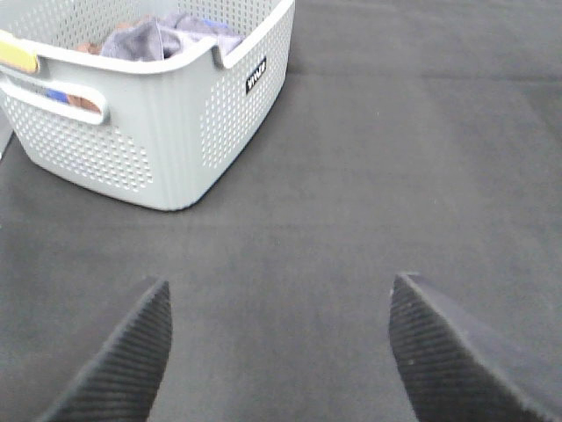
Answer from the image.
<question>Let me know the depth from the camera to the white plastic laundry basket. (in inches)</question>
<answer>15.8 inches</answer>
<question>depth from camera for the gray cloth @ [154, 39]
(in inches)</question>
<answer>21.0 inches</answer>
